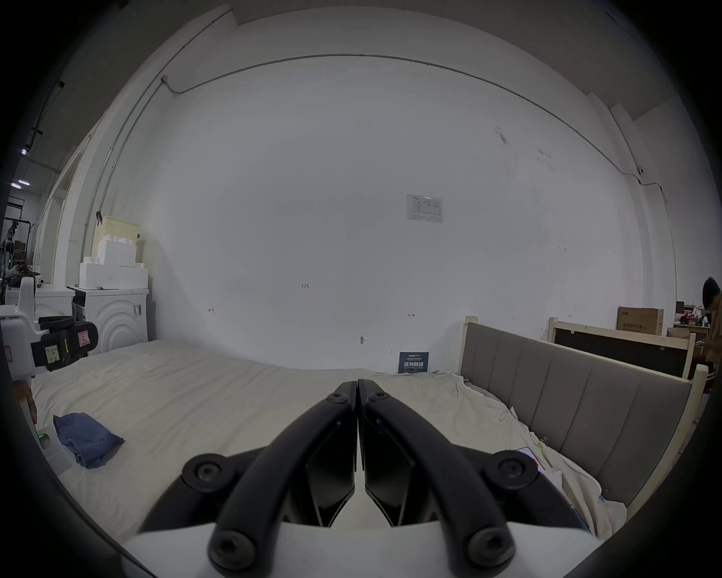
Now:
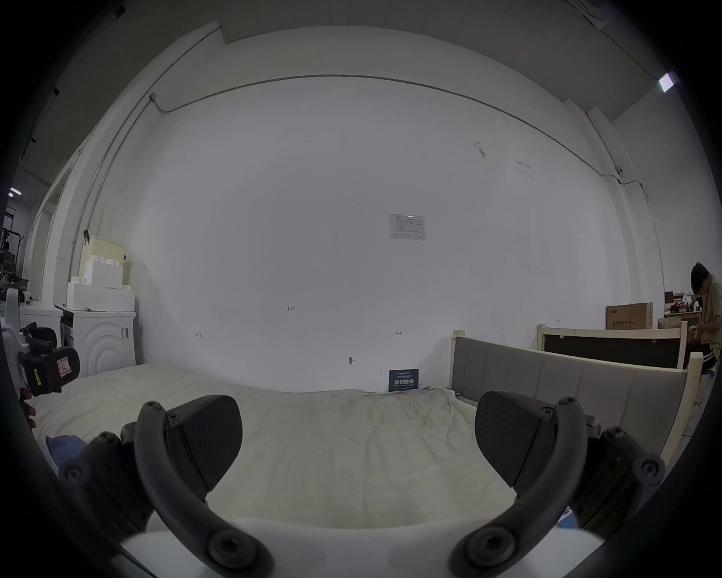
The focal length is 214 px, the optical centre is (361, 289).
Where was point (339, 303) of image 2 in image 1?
[352, 282]
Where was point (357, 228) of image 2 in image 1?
[374, 208]
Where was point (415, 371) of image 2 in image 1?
[425, 355]
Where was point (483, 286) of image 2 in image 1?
[498, 273]
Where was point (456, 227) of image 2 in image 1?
[474, 212]
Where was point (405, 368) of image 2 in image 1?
[416, 351]
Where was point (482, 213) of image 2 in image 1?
[501, 200]
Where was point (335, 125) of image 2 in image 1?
[353, 105]
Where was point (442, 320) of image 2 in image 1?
[454, 305]
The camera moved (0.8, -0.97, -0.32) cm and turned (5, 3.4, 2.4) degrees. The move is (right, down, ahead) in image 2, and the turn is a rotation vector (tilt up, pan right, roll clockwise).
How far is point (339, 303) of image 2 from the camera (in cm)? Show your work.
Same point in image 1: (352, 282)
Lens distortion: small
Without the rotation = (352, 282) rotated by (-5, -3.4, -2.4) degrees = (339, 301)
Parallax in y = 301 - 303 = -2 px, too small to triangulate
Depth ≈ 117.6 cm
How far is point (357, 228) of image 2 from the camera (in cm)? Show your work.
Same point in image 1: (374, 208)
Lens distortion: small
Without the rotation = (374, 208) rotated by (-5, -3.4, -2.4) degrees = (358, 229)
Parallax in x = 358 - 357 = 1 px, too small to triangulate
Depth ≈ 122.8 cm
